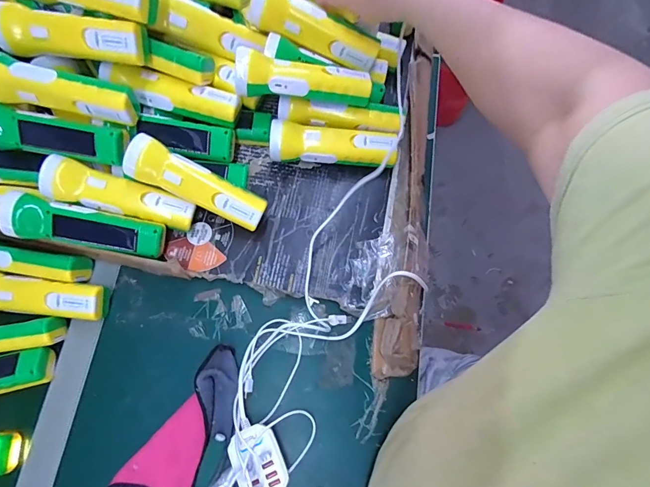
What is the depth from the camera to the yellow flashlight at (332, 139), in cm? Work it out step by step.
Edges: (269, 134), (391, 149)
Actual size across the line of sight ≈ 16.4 cm
Size in the image = √((391 - 269)² + (149 - 134)²) = 123 px
Focal length ≈ 350 px
Depth = focal length × actual size / size in the image = 350 × 16.4 / 123 = 46.7 cm
